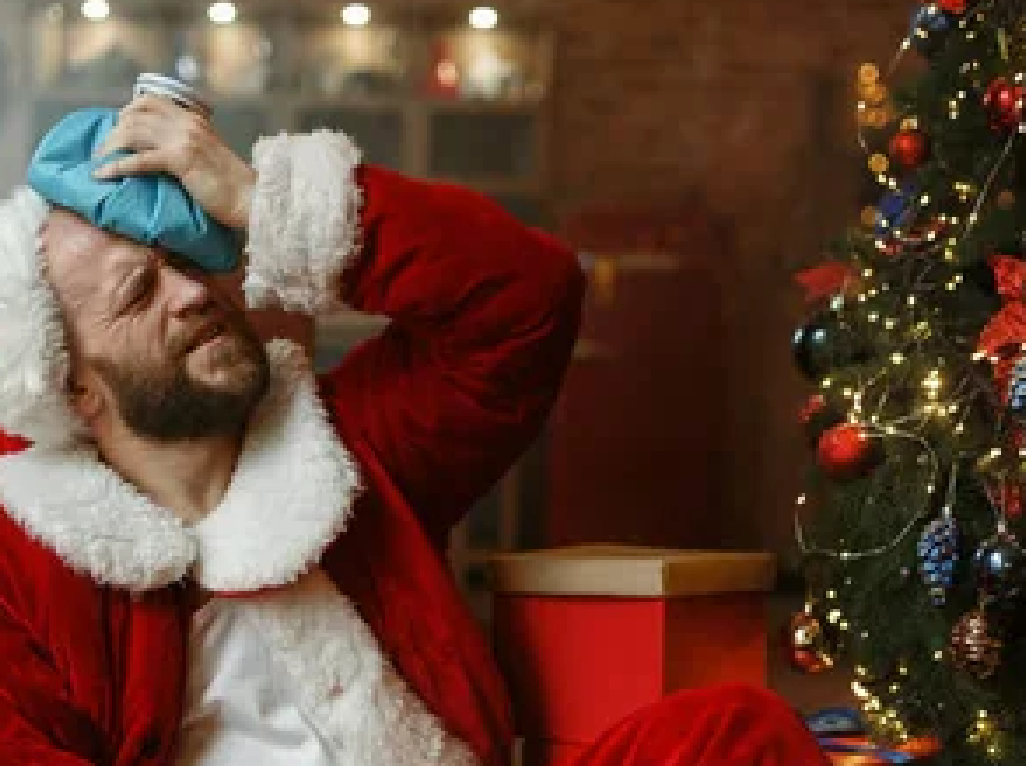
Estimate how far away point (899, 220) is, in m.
2.104
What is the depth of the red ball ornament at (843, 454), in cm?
201.0
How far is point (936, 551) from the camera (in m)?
1.874
